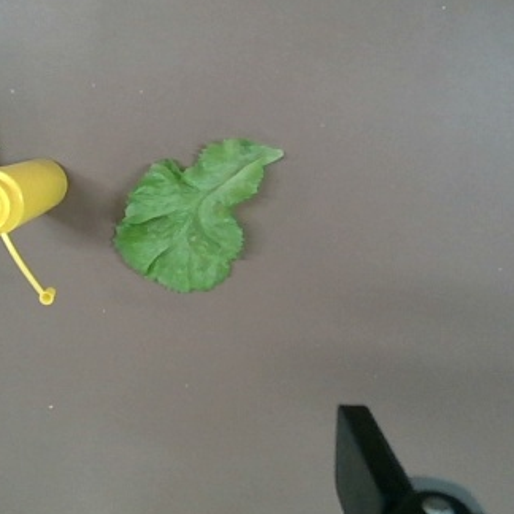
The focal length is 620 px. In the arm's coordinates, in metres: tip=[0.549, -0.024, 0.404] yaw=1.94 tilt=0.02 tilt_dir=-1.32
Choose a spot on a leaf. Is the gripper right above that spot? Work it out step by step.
Leaf: pixel (178, 235)
Going straight down, the gripper lands at: (196, 211)
Error right in the picture: about -0.017 m
Error up in the picture: about -0.021 m
Picture right, in the arm's axes = (cos(yaw), sin(yaw)) = (cos(1.94), sin(1.94)) = (-0.361, 0.933)
Picture up, in the arm's axes = (-sin(yaw), cos(yaw)) = (-0.933, -0.361)
Move = error right * picture right + error up * picture up = -0.017 * (-0.361, 0.933) + (-0.021) * (-0.933, -0.361) = (0.026, -0.008) m
Goal = tip + move = (0.549, -0.024) + (0.026, -0.008) = (0.575, -0.032) m
Length of the move = sqrt(0.026^2 + (-0.008)^2) = 0.027 m
Lined up (within 0.02 m)? 0.027 >= 0.02, so no
